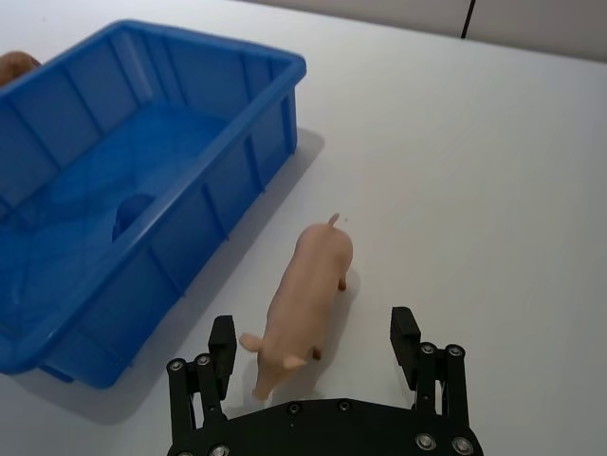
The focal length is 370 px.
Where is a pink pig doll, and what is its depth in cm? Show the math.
Pixel: (305, 285)
Edge pixels: (253, 392), (347, 234)
Size in pixels = sqrt((347 - 253)^2 + (392 - 234)^2) = 184 px
True size: about 8.8 cm
Depth = focal length * true size / size in pixels = 370 * 8.8 / 184 = 17.7 cm
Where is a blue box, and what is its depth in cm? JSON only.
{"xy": [285, 66], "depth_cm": 25.8}
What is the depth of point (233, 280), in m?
0.232
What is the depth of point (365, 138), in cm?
31.0
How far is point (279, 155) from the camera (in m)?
0.282
